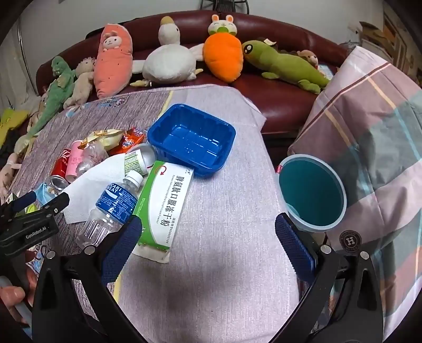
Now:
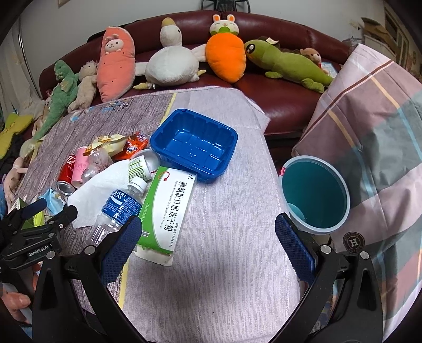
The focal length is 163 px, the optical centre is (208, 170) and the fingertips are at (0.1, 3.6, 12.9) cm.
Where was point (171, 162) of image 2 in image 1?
[168, 157]
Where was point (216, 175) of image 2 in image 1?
[214, 170]
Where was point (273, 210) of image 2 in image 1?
[271, 206]
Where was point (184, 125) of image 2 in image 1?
[182, 121]
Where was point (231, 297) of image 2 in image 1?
[231, 296]
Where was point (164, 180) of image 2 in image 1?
[161, 175]
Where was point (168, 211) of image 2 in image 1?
[164, 206]
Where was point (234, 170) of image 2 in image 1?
[231, 166]
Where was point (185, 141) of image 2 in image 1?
[182, 137]
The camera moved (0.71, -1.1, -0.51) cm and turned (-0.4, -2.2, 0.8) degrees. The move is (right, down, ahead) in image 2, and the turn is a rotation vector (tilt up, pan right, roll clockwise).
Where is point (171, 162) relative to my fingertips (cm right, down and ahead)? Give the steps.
Same point in image 1: (168, 157)
Lens distortion: small
Corrected for the turn = (168, 157) rotated by (0.4, 2.2, -0.8) degrees = (174, 156)
Disparity in y = 156 − 162 = -6 px, too small to triangulate
Depth by eye ≈ 28.6 cm
Right of the camera = (x − centre x) × depth / focal length = (171 − 208) × 28.6 / 163 = -6.5 cm
Down from the camera = (y − centre y) × depth / focal length = (162 − 170) × 28.6 / 163 = -1.4 cm
From the fingertips = (right, down, depth) − fingertips = (-6.5, -1.4, 28.6) − (0.1, 3.6, 12.9) = (-6.6, -5.0, 15.7) cm
Would closing now pinch that exact spot? no
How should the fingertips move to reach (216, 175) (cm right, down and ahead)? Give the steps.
Same point in image 1: (214, 170)
Lens distortion: small
Corrected for the turn = (214, 170) rotated by (0.4, 2.2, -0.8) degrees = (220, 169)
Disparity in y = 169 − 175 = -6 px, too small to triangulate
Depth by eye ≈ 26.5 cm
Right of the camera = (x − centre x) × depth / focal length = (216 − 208) × 26.5 / 163 = 1.3 cm
Down from the camera = (y − centre y) × depth / focal length = (175 − 170) × 26.5 / 163 = 0.8 cm
From the fingertips = (right, down, depth) − fingertips = (1.3, 0.8, 26.5) − (0.1, 3.6, 12.9) = (1.2, -2.8, 13.6) cm
Would closing now pinch that exact spot? no
